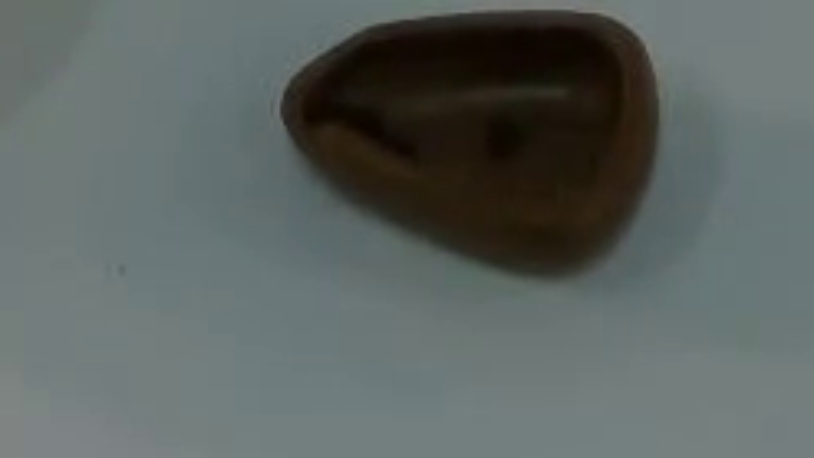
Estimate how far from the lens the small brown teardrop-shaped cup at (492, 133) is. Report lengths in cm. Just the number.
51.4
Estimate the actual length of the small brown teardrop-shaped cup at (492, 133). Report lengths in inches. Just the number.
3.5
